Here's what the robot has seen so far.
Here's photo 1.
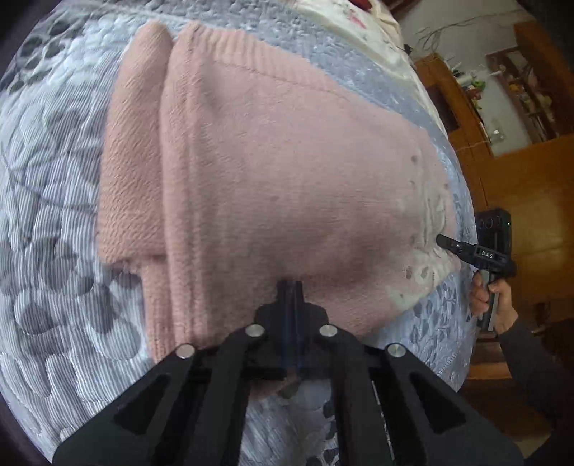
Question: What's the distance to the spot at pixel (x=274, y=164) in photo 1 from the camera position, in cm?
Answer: The spot at pixel (x=274, y=164) in photo 1 sits about 12.6 cm away.

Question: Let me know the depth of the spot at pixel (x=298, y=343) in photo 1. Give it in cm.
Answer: The spot at pixel (x=298, y=343) in photo 1 sits about 7.5 cm away.

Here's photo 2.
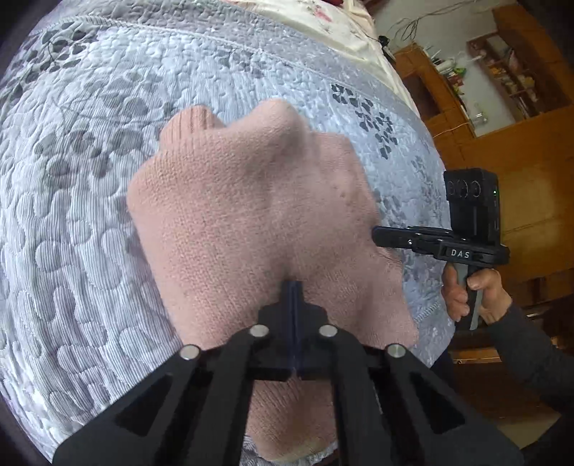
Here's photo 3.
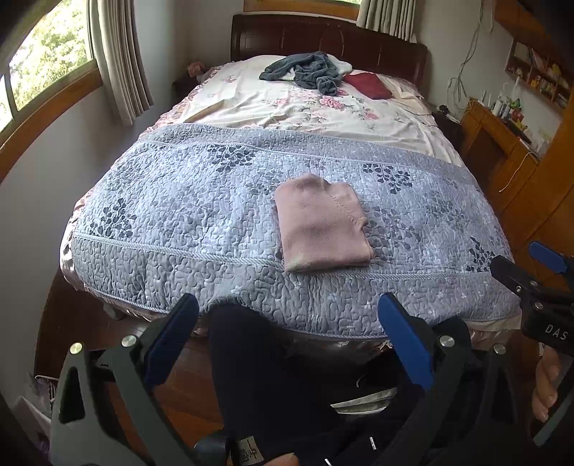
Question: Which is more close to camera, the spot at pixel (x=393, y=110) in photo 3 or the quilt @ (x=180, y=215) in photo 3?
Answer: The quilt @ (x=180, y=215) in photo 3 is in front.

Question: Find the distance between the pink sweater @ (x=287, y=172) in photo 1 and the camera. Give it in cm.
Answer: The camera is 12.9 cm from the pink sweater @ (x=287, y=172) in photo 1.

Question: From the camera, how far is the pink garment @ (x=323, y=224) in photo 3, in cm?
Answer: Close to 52.0 cm.

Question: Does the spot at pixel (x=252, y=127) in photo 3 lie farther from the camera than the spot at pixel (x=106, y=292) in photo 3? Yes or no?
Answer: yes

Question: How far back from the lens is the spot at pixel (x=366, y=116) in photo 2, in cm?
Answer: It's about 38.9 cm away.

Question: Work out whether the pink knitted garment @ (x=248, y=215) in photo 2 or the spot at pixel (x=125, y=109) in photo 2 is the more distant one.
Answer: The spot at pixel (x=125, y=109) in photo 2 is the more distant one.

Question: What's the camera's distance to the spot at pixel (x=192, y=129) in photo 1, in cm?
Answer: The spot at pixel (x=192, y=129) in photo 1 sits about 9.4 cm away.

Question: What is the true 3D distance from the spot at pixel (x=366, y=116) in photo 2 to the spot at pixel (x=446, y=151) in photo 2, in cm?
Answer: Approximately 153.8 cm.

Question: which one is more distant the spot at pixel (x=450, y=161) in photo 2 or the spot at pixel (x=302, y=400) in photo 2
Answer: The spot at pixel (x=450, y=161) in photo 2 is the farther one.

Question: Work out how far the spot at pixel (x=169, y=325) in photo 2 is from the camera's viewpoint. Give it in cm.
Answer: 11.5 cm.

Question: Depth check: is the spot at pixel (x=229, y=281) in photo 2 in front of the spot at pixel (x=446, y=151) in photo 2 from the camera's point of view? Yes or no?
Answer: yes

